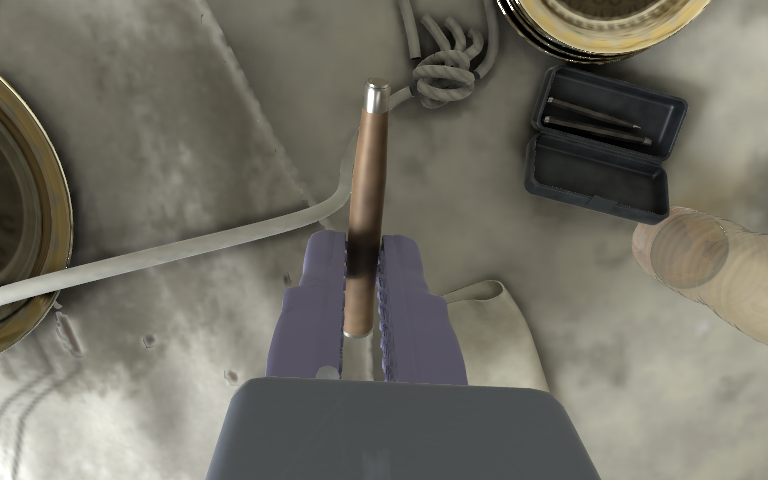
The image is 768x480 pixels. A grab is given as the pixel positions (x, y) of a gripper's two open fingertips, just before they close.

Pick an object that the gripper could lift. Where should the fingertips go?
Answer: [[430, 117], [447, 11]]

